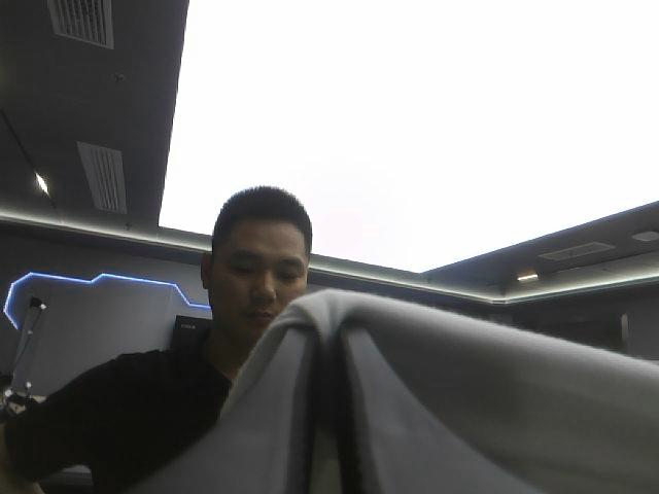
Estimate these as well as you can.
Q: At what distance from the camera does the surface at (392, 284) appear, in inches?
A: 192.4
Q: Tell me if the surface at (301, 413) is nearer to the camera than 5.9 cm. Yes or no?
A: No
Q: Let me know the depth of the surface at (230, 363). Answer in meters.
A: 0.800
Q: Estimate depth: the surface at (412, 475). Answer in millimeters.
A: 61
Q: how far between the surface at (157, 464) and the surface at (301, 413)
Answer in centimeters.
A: 78.7
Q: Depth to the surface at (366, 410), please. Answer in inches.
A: 3.1
